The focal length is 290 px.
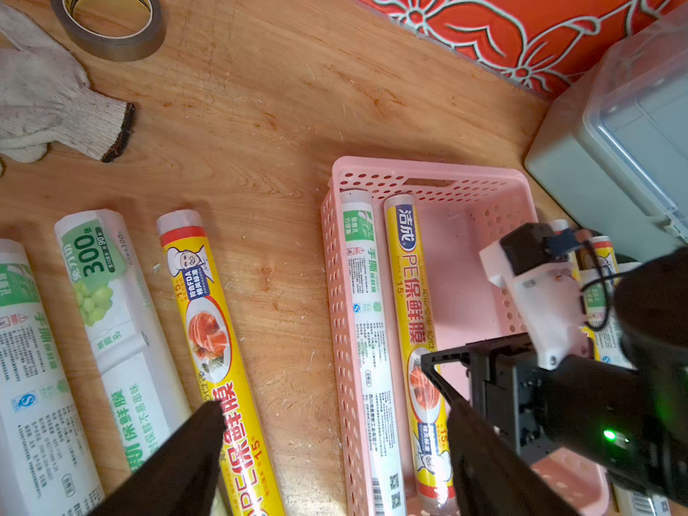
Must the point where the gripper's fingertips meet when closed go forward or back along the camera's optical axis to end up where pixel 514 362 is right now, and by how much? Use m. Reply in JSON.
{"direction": "forward", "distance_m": 0.111}

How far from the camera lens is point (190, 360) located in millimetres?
272

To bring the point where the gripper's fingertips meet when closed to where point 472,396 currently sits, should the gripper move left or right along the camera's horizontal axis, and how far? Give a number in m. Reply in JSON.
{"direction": "right", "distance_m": 0.103}

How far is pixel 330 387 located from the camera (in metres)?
0.31

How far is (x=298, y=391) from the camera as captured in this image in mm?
298

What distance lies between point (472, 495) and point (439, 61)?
555mm

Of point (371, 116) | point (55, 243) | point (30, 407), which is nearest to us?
point (30, 407)

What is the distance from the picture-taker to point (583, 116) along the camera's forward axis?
39.7 cm

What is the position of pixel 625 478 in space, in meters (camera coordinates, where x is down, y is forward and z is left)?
(0.116, 0.173, -0.158)

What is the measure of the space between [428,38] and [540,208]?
1.064 ft

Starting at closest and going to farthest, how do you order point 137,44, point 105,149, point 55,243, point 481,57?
1. point 55,243
2. point 105,149
3. point 137,44
4. point 481,57

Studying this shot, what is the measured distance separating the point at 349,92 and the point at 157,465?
1.413 ft

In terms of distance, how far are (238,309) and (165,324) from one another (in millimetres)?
68

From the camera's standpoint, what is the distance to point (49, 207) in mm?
253

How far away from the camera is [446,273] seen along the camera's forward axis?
1.289 ft

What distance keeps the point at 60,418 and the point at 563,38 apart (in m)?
0.78

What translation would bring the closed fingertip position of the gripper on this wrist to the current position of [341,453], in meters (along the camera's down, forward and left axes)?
(0.138, 0.204, -0.001)

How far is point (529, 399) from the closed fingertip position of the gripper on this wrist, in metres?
0.18

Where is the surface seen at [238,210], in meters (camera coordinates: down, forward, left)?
(-0.050, 0.314, 0.118)

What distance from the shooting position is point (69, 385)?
0.24 meters

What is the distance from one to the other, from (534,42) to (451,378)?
1.740 feet

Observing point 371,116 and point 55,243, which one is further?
point 371,116

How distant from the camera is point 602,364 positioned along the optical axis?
194 mm

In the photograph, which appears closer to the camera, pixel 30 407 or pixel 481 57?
pixel 30 407

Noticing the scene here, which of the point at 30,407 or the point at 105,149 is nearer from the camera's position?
the point at 30,407

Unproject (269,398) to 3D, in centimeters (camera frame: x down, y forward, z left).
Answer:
(13.1, 28.8, 7.5)

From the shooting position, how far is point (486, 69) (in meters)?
0.52
